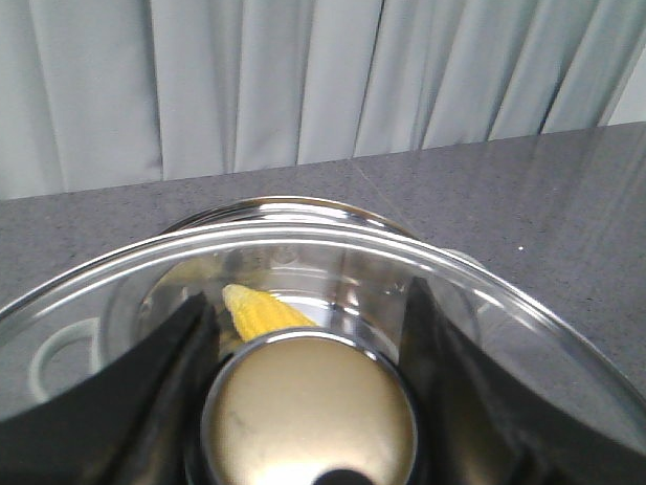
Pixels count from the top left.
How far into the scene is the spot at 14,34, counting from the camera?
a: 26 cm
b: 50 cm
b
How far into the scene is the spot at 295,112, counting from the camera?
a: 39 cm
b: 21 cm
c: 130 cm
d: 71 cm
d
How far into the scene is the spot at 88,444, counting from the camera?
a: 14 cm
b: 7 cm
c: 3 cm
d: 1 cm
b
